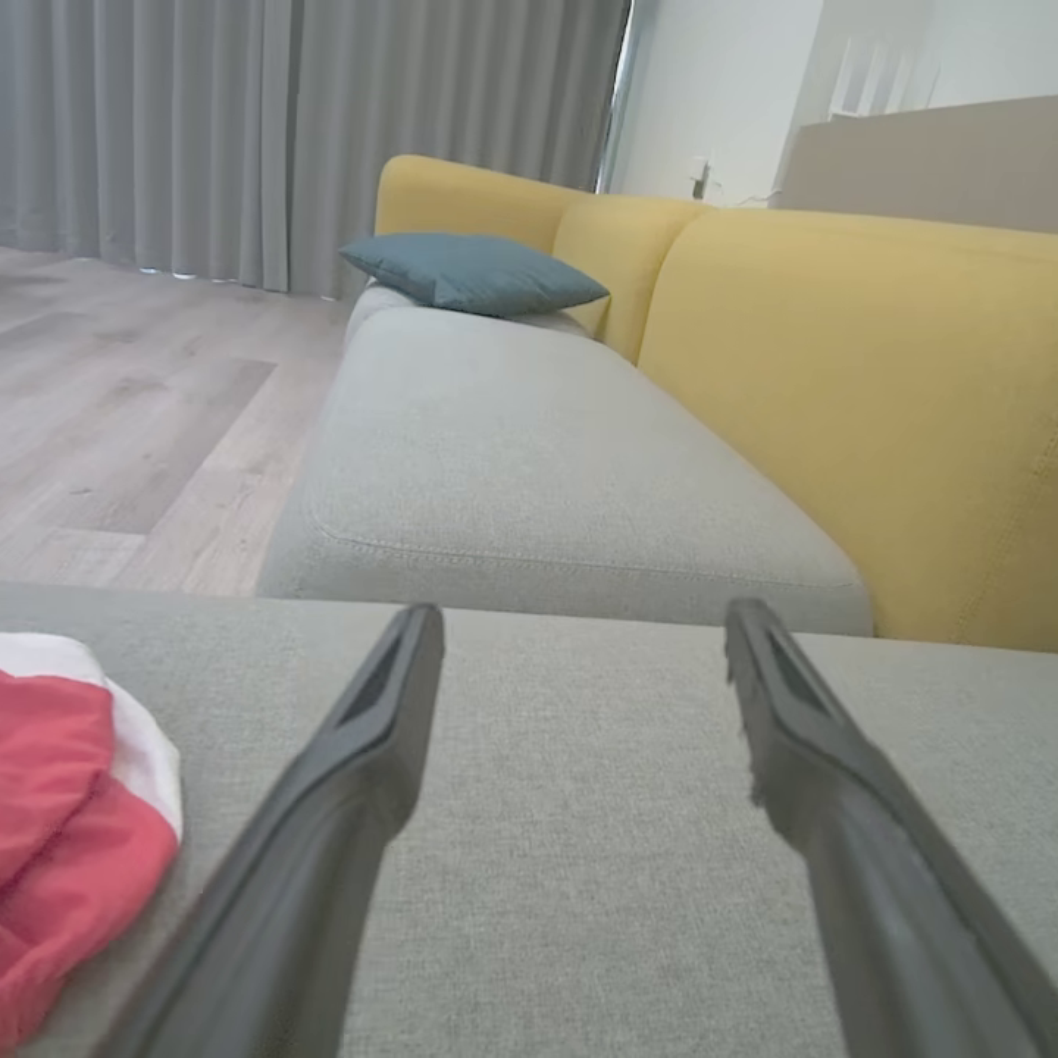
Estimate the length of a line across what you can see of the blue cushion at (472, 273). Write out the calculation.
Physical size ≈ 64.4 cm
Opposite edges: (342, 255), (607, 292)
Size in the image = √((607 − 342)² + (292 − 255)²) = 268 px
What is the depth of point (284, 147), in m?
3.099
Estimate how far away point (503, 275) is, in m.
1.605
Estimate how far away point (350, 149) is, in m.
3.184
